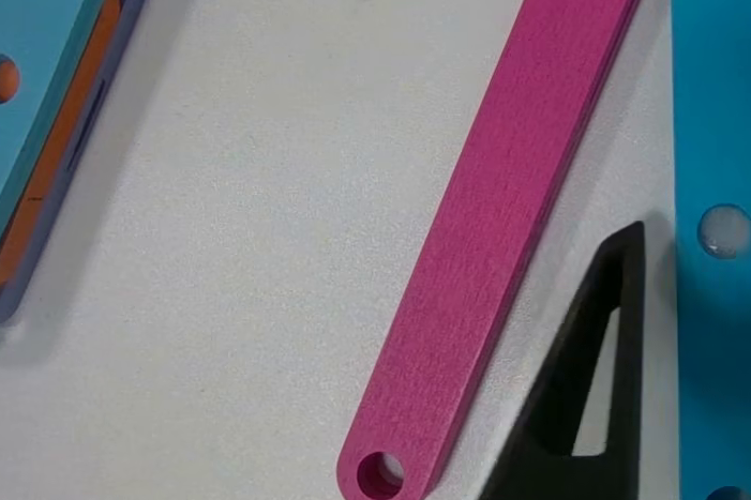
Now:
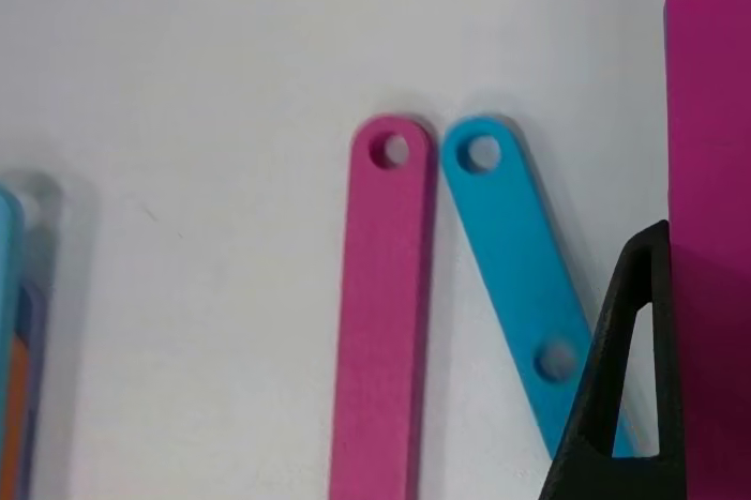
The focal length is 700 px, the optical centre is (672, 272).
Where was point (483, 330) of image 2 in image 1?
[646, 167]
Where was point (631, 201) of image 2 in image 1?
out of view
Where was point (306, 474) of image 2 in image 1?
[383, 264]
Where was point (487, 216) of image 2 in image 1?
[704, 30]
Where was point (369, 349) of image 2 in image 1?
[508, 140]
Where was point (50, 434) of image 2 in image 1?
[116, 117]
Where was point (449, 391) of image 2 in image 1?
[580, 225]
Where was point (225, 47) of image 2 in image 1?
out of view
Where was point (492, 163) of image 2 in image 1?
out of view
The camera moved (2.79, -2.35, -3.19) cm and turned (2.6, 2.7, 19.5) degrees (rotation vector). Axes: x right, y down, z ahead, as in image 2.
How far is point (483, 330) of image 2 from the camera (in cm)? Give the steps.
Match in image 1: (646, 167)
Lens distortion: small
Corrected for the turn = (646, 167) rotated by (-2.6, -2.7, -19.5) degrees = (586, 219)
Parallax in y = 219 - 330 = -111 px
Pixels from centre = 219 - 272 = -53 px
Depth = (focal length × move down - pixels from centre × move ahead) / parallax = (700 × (-2.35) - (-53) × (-3.19)) / (-111) = (-1645 - 169.07) / (-111) = -1814.07 / (-111) = 16.3 cm
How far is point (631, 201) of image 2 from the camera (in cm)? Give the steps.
Match in image 1: out of view, so can't triangulate
Estimated depth ≈ 16.3 cm
